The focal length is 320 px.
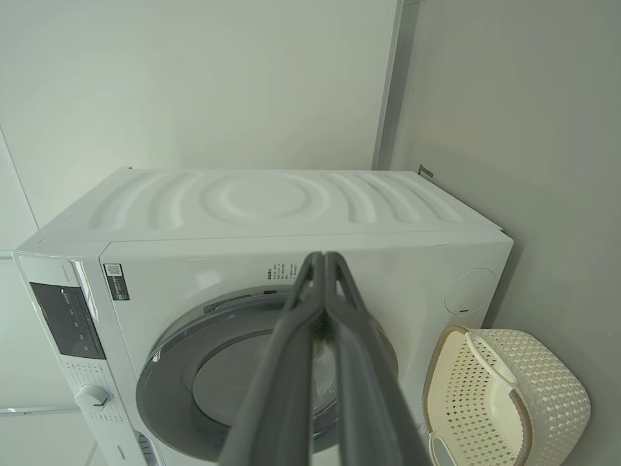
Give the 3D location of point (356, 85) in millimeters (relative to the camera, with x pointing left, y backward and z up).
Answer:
(-140, -1018, 455)

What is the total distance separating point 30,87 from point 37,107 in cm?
5.1

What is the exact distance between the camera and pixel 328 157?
1.094 m

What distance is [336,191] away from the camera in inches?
31.28

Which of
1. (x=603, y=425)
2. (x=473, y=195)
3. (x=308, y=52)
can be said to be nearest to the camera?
(x=603, y=425)

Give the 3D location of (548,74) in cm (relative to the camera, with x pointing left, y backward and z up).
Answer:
(-42.2, -57.3, 28.1)

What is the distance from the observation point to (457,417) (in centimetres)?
67.2

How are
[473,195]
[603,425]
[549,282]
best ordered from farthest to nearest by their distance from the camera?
[473,195]
[549,282]
[603,425]

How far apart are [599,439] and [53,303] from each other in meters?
0.837

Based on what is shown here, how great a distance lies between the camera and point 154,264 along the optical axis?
1.550 feet

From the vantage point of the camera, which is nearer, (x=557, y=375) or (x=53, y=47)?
(x=557, y=375)

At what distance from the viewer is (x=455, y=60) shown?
85.0 cm

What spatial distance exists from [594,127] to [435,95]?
20.41 inches

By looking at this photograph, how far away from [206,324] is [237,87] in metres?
0.728

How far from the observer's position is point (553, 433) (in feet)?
1.416

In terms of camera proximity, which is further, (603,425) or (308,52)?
(308,52)

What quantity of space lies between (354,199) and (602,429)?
0.593 metres

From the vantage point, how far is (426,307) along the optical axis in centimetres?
60.5

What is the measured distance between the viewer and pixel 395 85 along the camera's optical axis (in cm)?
112.5

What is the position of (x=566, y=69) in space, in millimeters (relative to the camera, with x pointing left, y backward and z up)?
(-429, -537, 274)

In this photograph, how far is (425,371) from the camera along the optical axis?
2.245 feet

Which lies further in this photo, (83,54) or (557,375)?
(83,54)

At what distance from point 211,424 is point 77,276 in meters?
0.418
